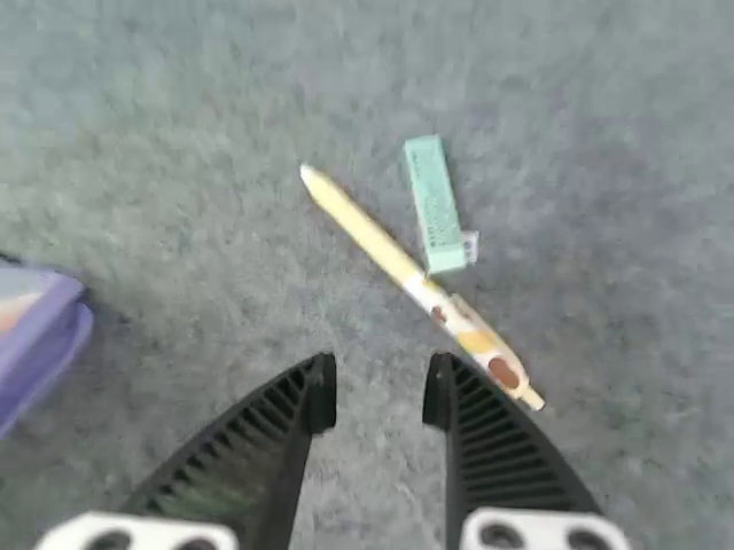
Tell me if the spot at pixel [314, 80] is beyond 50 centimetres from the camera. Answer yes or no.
No.

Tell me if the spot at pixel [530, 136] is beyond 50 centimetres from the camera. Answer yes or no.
No.

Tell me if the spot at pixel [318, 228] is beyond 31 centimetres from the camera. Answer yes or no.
No.

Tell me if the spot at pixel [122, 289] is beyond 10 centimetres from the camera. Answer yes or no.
Yes.

